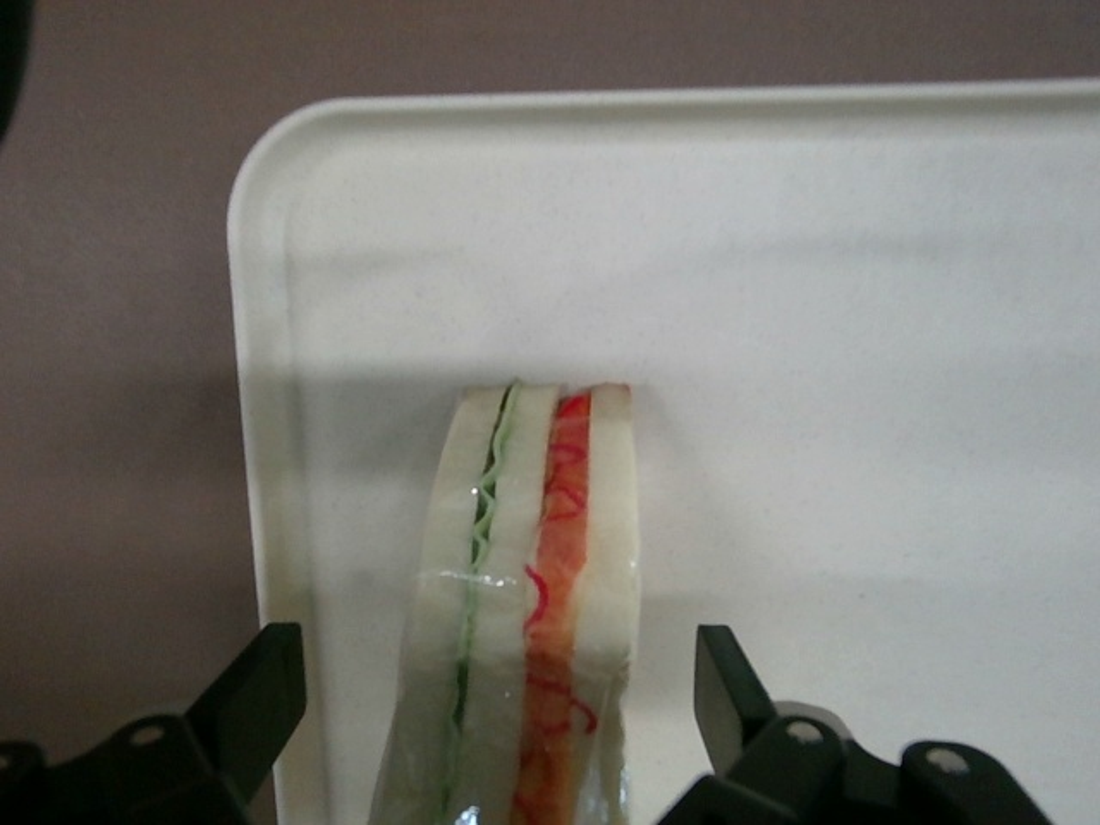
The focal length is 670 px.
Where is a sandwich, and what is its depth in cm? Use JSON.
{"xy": [525, 583], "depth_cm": 12.8}
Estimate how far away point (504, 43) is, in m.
0.178
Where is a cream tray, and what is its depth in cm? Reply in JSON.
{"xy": [860, 344], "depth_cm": 18.3}
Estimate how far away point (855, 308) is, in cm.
18.1
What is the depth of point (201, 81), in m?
0.184
